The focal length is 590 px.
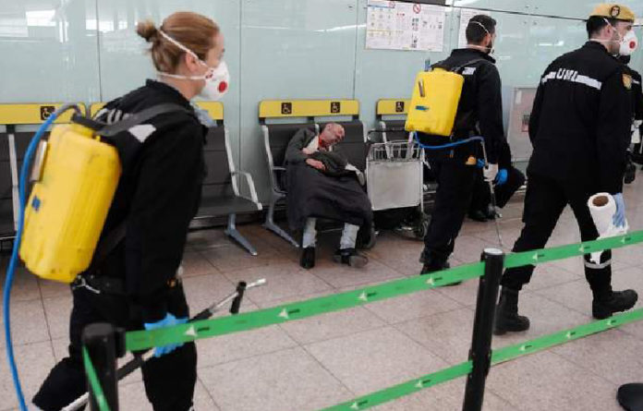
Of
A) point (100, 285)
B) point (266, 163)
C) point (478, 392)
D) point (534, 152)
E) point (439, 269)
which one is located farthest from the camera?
point (266, 163)

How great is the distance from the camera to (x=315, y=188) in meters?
4.12

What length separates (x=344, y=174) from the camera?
437 cm

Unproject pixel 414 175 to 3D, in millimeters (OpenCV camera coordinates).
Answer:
(744, -237, 4727)

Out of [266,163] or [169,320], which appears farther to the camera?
[266,163]

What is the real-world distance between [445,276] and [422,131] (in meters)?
1.99

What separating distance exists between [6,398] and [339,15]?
13.1ft

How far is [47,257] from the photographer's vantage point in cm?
145

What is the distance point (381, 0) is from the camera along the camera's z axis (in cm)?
537

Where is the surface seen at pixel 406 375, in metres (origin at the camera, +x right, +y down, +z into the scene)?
(0.40, 0.80, 2.79)

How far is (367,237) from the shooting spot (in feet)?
14.9

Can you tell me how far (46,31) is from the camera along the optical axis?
160 inches

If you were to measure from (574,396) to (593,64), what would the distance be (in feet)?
5.15

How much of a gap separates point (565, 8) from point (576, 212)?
463cm

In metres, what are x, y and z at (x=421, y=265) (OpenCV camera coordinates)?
(0.74, 0.44, 4.36)

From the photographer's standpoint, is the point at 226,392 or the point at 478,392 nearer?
the point at 478,392

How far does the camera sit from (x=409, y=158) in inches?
187

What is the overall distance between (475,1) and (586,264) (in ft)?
11.8

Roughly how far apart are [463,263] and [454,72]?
1529 millimetres

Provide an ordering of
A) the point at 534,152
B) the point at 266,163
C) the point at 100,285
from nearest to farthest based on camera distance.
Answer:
the point at 100,285 < the point at 534,152 < the point at 266,163

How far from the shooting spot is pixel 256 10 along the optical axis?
4.78 metres

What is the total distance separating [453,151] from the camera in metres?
3.61
